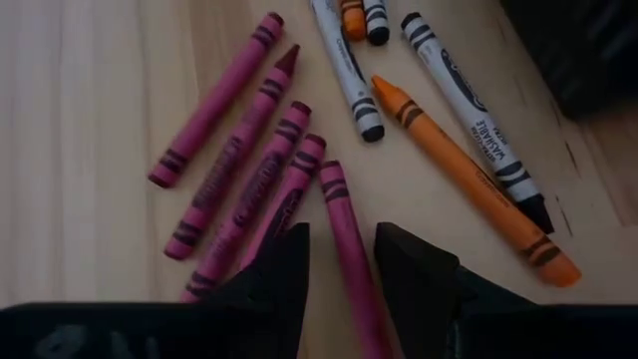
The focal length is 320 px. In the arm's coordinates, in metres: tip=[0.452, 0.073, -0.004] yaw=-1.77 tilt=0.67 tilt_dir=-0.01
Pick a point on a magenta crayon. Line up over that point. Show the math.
Magenta crayon: pixel (353, 259)
Where the gripper would land: (351, 238)
Gap right in the image ~ 0.001 m
Gap up in the image ~ -0.008 m
Image right, in the arm's axes = (cos(yaw), sin(yaw)) = (cos(-1.77), sin(-1.77)) = (-0.198, -0.980)
Image up, in the arm's axes = (-sin(yaw), cos(yaw)) = (0.980, -0.198)
Move = gap right * image right + gap up * image up = 0.001 * (-0.198, -0.980) + (-0.008) * (0.980, -0.198) = (-0.008, 0.001) m
Target = tip + move = (0.452, 0.073) + (-0.008, 0.001) = (0.444, 0.074) m
Distance to move = sqrt((-0.008)**2 + 0.001**2) = 0.008 m
Lined up before the move (within 0.02 m)? 0.008 < 0.02, so yes
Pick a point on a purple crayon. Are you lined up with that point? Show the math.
Purple crayon: pixel (246, 133)
Where the gripper would land: (351, 238)
Gap right in the image ~ -0.036 m
Gap up in the image ~ 0.038 m
Image right, in the arm's axes = (cos(yaw), sin(yaw)) = (cos(-1.77), sin(-1.77)) = (-0.198, -0.980)
Image up, in the arm's axes = (-sin(yaw), cos(yaw)) = (0.980, -0.198)
Move = gap right * image right + gap up * image up = -0.036 * (-0.198, -0.980) + 0.038 * (0.980, -0.198) = (0.044, 0.028) m
Target = tip + move = (0.452, 0.073) + (0.044, 0.028) = (0.496, 0.101) m
Distance to move = sqrt(0.044**2 + 0.028**2) = 0.052 m
Lined up (within 0.02 m)? 0.052 >= 0.02, so no
